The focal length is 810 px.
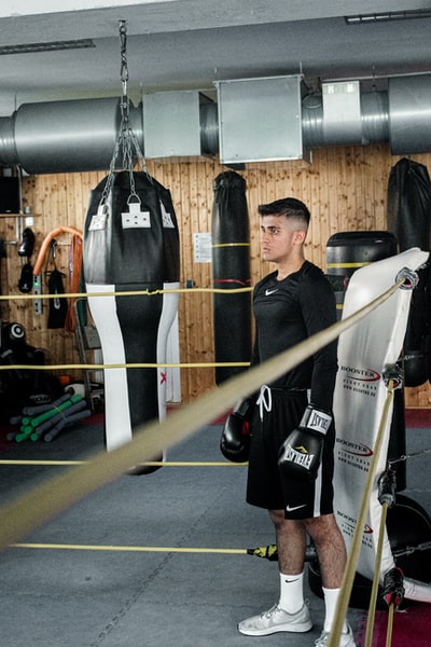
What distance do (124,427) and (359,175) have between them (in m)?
4.96

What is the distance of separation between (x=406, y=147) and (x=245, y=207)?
1.64 meters

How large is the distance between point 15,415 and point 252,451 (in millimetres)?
5161

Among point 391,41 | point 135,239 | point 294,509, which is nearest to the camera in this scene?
point 294,509

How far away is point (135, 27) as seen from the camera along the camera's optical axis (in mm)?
3889

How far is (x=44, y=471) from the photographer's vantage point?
598 cm

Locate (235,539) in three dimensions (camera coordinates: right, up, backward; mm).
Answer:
(104, -1128, -4254)

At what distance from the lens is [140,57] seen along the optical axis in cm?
602

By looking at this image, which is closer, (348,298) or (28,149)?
(348,298)

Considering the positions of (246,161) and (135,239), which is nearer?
(135,239)

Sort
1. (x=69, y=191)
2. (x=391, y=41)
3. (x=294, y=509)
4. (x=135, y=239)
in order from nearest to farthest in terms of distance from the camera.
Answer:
(x=294, y=509)
(x=135, y=239)
(x=391, y=41)
(x=69, y=191)

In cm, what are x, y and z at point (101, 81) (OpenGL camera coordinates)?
(-95, 202, -681)

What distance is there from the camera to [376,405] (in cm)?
297

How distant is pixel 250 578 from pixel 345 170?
16.6ft

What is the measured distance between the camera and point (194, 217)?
8234 mm

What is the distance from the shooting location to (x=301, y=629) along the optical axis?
10.1ft

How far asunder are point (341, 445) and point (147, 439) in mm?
2644

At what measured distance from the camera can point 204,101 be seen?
6.14 meters

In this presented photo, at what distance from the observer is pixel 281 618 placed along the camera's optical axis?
3.08m

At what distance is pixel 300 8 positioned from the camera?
11.9ft

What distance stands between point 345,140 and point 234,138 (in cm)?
85

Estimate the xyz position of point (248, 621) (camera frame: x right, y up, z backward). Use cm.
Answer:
(13, -114, -312)

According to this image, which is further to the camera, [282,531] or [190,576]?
[190,576]
